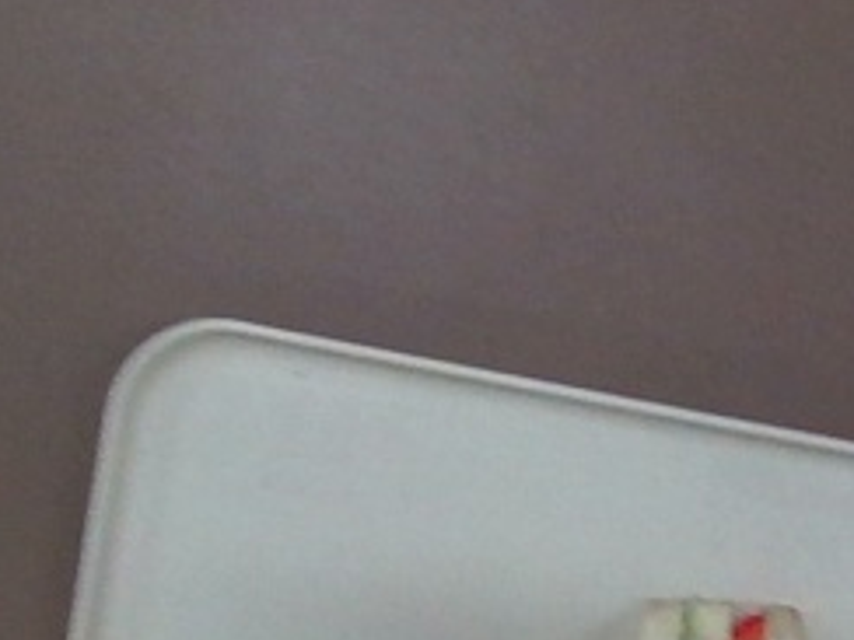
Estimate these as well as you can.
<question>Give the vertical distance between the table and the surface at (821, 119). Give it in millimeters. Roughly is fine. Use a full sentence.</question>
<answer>Relative to the table, the height of the surface at (821, 119) is 0 mm.</answer>
